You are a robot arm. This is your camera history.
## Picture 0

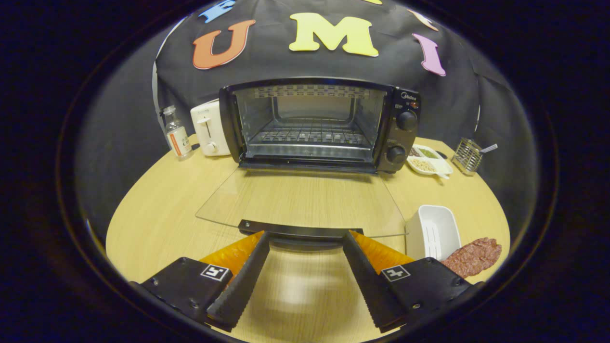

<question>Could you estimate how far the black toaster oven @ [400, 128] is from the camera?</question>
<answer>0.21 m.</answer>
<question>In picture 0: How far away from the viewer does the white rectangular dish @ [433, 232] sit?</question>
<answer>0.16 m.</answer>
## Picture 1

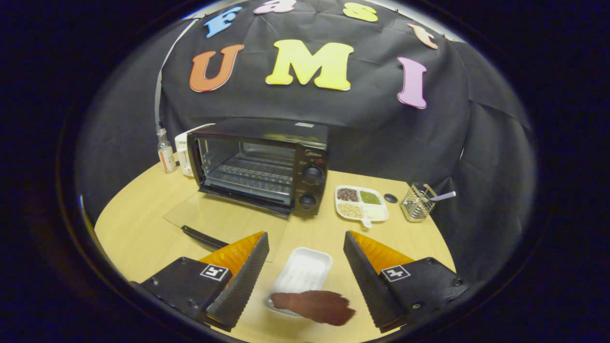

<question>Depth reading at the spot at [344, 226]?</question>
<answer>0.35 m.</answer>
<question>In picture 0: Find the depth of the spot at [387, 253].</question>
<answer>0.09 m.</answer>
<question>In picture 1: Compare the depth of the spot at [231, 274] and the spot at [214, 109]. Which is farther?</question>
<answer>The spot at [214, 109].</answer>
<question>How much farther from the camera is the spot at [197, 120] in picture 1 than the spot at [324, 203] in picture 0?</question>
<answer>0.37 m.</answer>
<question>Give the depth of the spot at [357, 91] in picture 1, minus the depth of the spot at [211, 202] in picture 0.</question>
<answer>0.30 m.</answer>
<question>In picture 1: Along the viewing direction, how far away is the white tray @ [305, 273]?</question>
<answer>0.22 m.</answer>
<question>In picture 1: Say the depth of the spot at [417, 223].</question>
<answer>0.36 m.</answer>
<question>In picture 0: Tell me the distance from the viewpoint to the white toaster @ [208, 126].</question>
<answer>0.31 m.</answer>
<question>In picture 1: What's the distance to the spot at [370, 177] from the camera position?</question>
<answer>0.58 m.</answer>
